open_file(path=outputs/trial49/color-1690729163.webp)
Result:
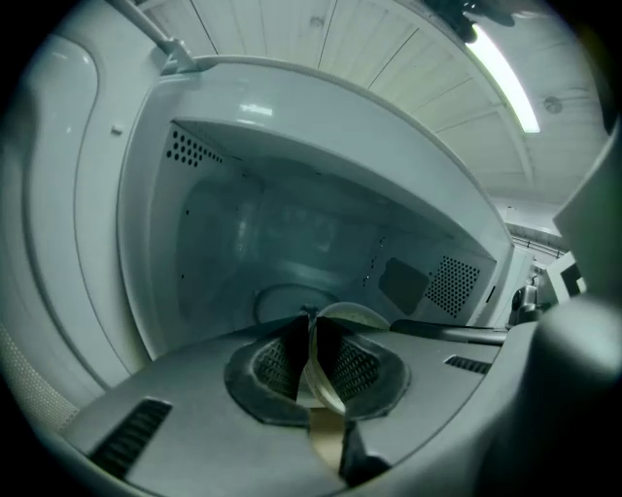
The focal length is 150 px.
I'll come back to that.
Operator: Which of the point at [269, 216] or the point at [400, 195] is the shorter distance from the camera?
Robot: The point at [400, 195] is closest.
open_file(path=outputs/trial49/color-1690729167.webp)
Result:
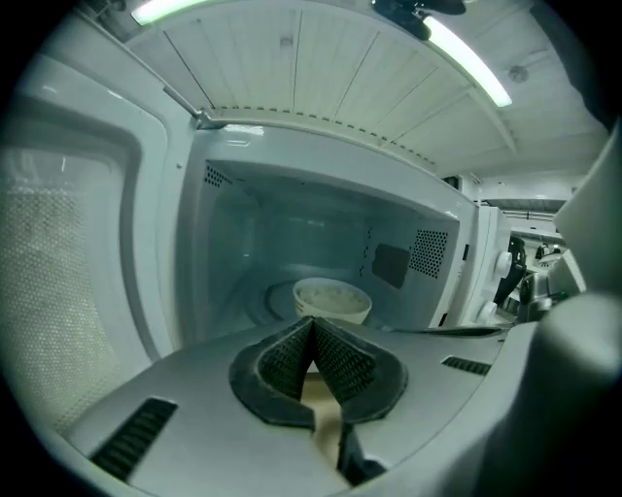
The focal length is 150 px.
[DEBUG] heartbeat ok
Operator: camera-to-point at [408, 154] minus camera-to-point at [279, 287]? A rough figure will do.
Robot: 88 inches more distance.
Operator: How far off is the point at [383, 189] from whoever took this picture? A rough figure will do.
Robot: About 5 inches.
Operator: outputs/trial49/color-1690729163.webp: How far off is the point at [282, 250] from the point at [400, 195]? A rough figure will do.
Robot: It comes to 11 inches.
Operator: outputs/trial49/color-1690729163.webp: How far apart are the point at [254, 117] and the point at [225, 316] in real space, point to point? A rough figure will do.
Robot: Somewhere around 8 inches.
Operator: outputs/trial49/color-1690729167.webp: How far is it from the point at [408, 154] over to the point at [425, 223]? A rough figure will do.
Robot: They're about 141 inches apart.
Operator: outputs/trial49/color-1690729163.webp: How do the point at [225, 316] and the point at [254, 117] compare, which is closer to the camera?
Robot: The point at [254, 117] is closer to the camera.
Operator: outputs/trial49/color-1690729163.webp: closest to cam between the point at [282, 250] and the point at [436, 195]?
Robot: It's the point at [436, 195].
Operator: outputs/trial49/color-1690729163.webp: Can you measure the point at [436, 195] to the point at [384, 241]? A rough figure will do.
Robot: Roughly 11 inches.
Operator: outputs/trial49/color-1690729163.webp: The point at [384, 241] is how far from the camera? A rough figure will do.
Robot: The camera is 12 inches from the point at [384, 241].
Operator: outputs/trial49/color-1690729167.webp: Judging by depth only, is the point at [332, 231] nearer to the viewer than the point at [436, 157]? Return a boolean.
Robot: true
